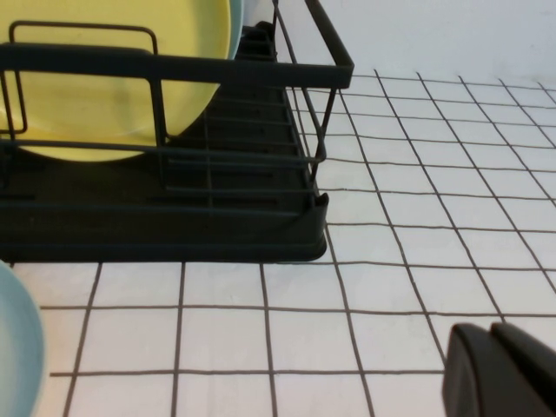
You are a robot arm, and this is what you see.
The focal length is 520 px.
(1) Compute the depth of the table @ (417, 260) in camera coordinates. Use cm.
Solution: 34.8
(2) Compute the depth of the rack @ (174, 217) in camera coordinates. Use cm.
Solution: 32.5
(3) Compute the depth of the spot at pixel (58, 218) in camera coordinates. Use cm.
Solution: 31.5
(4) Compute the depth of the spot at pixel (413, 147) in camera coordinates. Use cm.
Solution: 45.8
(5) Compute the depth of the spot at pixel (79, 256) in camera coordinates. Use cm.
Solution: 30.5
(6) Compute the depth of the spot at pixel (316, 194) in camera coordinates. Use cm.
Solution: 35.5
